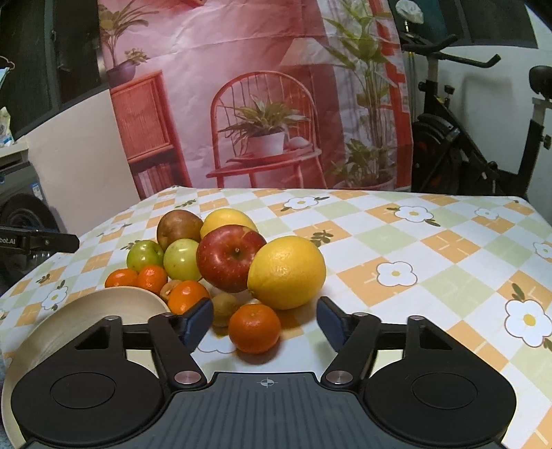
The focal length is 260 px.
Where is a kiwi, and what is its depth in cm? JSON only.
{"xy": [224, 309], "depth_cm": 19.5}
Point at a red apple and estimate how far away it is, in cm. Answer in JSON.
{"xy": [231, 257], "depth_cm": 21.9}
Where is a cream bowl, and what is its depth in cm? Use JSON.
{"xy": [86, 311], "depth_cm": 22.0}
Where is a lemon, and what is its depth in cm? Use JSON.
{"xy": [286, 273], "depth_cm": 18.2}
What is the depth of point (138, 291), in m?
0.218
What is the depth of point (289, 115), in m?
0.893
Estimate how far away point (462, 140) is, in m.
0.816
